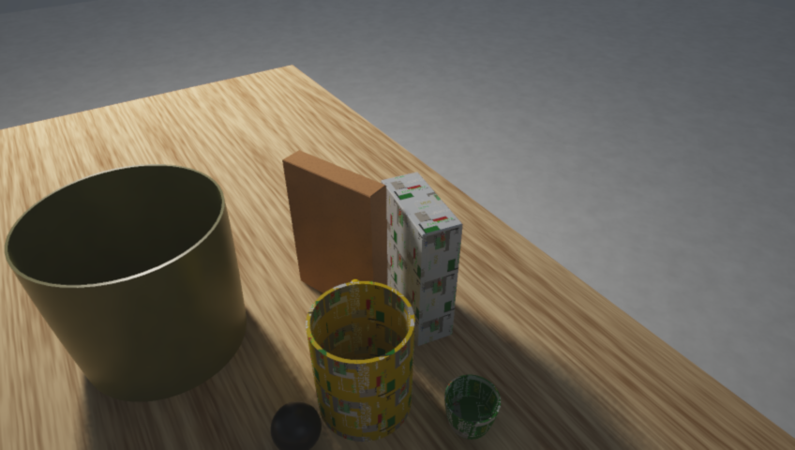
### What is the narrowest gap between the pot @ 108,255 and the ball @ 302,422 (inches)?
4

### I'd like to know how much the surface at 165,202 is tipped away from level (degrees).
88

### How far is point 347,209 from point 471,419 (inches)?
9

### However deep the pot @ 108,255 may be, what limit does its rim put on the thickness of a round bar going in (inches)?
7

